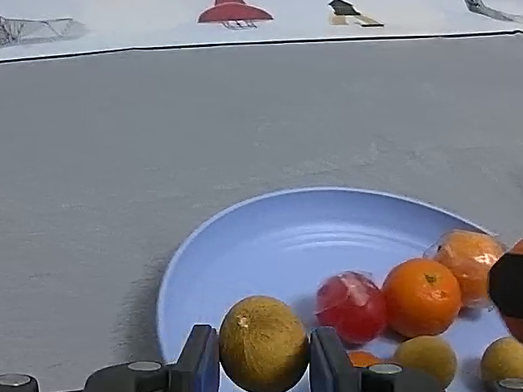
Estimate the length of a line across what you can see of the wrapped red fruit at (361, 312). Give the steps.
Actual size ≈ 3.5 cm
Edges: (321, 286), (386, 329)
Apparent size = √((386 - 321)² + (329 - 286)²) = 78 px
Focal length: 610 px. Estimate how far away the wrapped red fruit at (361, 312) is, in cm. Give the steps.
Distance = focal length × actual size / apparent size = 610 × 3.5 / 78 = 27.4 cm
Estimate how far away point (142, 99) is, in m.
0.441
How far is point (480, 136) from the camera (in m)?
0.466
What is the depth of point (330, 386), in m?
0.115
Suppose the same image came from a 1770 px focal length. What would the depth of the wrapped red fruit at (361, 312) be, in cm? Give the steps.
Distance = focal length × actual size / apparent size = 1770 × 3.5 / 78 = 79.4 cm
